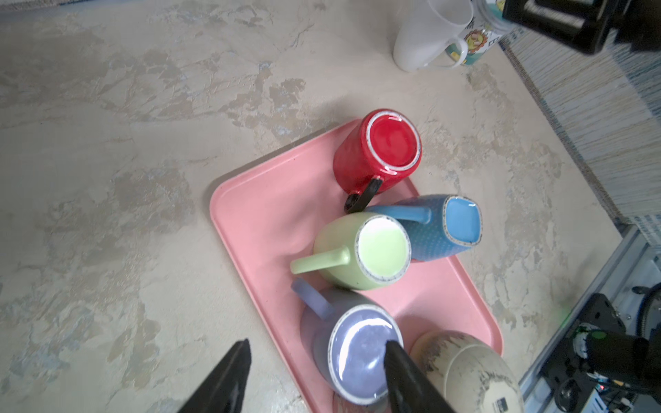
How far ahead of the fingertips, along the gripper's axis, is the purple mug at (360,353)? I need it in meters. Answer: 0.063 meters
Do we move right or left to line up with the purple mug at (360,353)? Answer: right
